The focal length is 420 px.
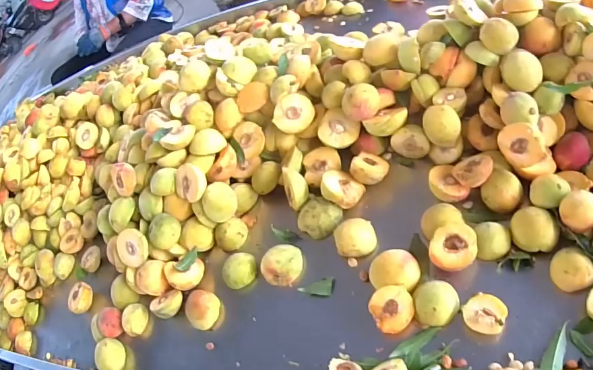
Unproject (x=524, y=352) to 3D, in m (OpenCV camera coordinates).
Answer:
(0.256, 0.194, 0.396)

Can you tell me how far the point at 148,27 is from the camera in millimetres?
1809

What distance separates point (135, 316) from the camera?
2.067ft

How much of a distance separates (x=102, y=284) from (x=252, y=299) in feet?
1.275

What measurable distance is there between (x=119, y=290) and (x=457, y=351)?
562 mm

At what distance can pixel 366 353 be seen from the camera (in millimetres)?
478

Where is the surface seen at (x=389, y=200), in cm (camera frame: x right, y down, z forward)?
(14.7, 2.5, 64.4)

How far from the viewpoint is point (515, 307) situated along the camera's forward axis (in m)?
0.442

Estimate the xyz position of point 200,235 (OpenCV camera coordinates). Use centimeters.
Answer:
(-16.2, 7.7, 67.3)

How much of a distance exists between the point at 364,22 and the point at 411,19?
0.124 m

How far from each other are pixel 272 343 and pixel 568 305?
1.291 feet

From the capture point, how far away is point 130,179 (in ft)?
2.333

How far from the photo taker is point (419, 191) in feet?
2.103

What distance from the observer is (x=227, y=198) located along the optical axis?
26.37 inches

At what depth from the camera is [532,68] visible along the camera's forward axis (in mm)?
523

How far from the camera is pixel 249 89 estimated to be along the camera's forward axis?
73.4cm

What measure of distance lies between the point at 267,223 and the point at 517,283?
1.429 feet
